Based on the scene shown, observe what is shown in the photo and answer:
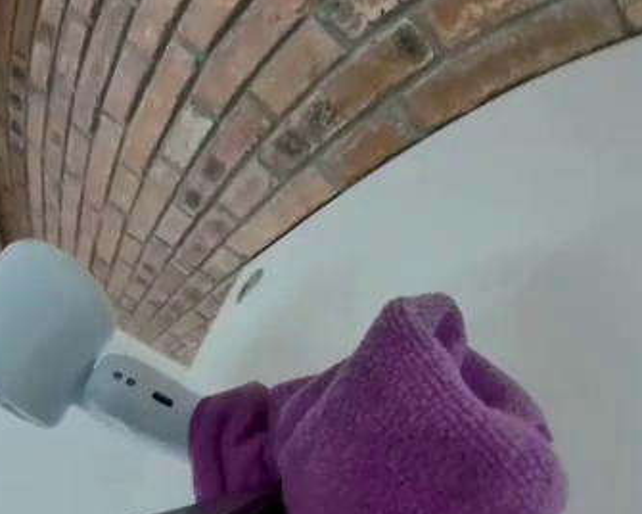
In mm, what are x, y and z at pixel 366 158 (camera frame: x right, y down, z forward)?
(56, -123, 365)

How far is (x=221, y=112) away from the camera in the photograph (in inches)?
14.52

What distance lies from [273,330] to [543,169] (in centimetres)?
28.2

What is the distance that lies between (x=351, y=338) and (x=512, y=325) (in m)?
0.114

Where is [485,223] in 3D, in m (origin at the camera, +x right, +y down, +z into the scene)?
(0.110, -0.027, 0.187)

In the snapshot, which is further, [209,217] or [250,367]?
[209,217]

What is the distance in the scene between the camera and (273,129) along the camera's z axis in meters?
0.371

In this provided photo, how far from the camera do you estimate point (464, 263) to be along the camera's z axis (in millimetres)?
178

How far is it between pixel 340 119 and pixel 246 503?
1.203ft

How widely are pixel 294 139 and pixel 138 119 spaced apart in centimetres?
23.9

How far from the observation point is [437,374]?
0.220 ft

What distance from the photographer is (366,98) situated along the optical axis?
320mm

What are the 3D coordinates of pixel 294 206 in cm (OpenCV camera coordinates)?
(-3.9, -7.6, 44.1)

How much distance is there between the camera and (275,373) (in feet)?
0.829

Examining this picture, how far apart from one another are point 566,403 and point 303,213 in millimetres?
399

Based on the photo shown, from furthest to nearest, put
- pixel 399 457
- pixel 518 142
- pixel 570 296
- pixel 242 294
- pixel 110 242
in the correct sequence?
pixel 110 242 > pixel 242 294 > pixel 518 142 > pixel 570 296 > pixel 399 457

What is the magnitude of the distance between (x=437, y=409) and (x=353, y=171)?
1.159 feet

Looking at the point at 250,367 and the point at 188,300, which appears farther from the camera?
the point at 188,300

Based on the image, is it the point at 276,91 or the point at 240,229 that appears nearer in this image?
the point at 276,91

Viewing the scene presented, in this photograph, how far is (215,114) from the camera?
0.371m

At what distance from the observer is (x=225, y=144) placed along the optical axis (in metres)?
0.400

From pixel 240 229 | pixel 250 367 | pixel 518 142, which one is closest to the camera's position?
pixel 518 142

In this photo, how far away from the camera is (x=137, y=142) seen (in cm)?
42.2
